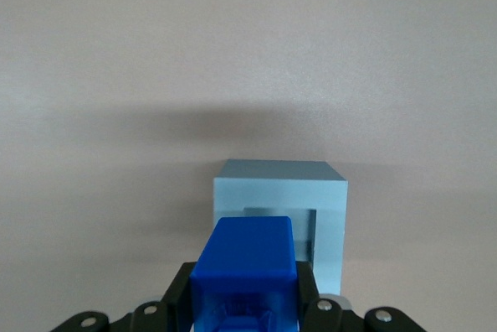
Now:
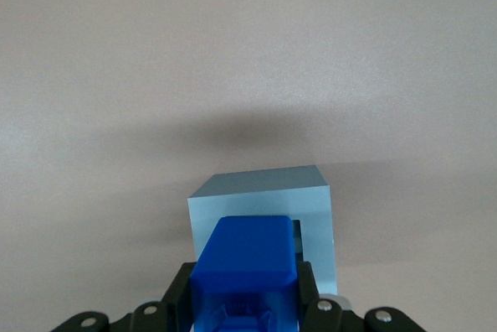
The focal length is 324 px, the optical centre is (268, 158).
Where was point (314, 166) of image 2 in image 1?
[325, 162]
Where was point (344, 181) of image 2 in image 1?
[349, 180]
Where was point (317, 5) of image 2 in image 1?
[347, 12]
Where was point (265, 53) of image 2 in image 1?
[293, 50]
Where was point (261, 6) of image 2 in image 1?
[295, 4]
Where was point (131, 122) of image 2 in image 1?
[153, 98]
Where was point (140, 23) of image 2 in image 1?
[174, 2]
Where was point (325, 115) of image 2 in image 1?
[341, 116]
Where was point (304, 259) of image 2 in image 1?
[316, 247]
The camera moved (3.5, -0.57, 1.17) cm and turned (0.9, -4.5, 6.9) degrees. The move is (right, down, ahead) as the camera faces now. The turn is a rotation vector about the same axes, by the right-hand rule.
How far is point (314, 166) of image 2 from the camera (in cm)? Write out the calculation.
Match in image 1: (325, 162)
Lens distortion: small
Corrected for the turn = (325, 162) rotated by (-0.9, 4.5, -6.9) degrees = (352, 159)
Disparity in x = 352 - 314 = 38 px
Pixels from centre = 352 - 268 = 84 px
Depth = (focal length * move right - pixels from centre * move ahead) / disparity = (324 * 3.5 - 84 * 1.17) / 38 = (1134 - 98.28) / 38 = 1035.72 / 38 = 27.3 cm
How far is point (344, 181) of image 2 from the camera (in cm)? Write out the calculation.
Match in image 1: (349, 180)
Lens distortion: small
Corrected for the turn = (349, 180) rotated by (-0.9, 4.5, -6.9) degrees = (379, 174)
Disparity in x = 379 - 344 = 35 px
Pixels from centre = 379 - 268 = 111 px
Depth = (focal length * move right - pixels from centre * move ahead) / disparity = (324 * 3.5 - 111 * 1.17) / 35 = (1134 - 129.87) / 35 = 1004.13 / 35 = 28.7 cm
